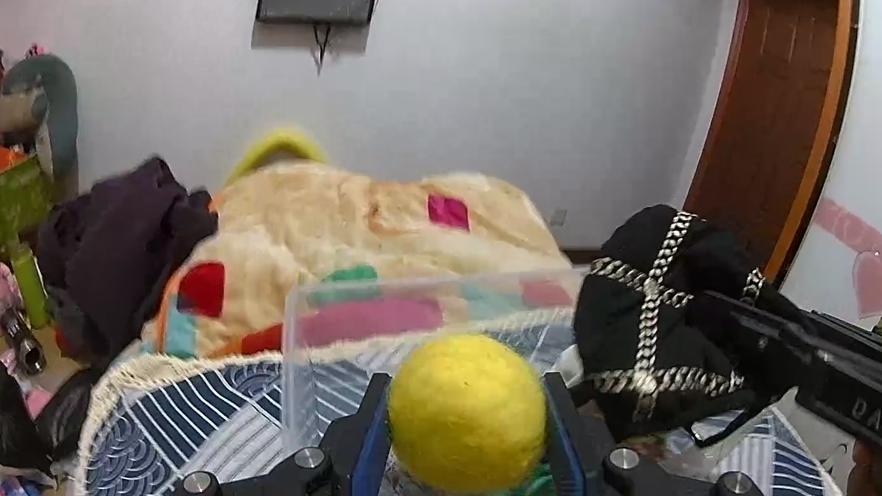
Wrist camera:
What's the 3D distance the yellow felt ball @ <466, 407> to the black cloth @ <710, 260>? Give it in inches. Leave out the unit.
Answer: 5.1
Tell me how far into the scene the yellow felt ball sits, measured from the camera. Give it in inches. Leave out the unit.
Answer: 3.7
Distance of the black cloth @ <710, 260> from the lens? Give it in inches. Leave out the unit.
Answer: 5.9
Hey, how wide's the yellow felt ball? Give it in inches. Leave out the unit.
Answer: 1.7
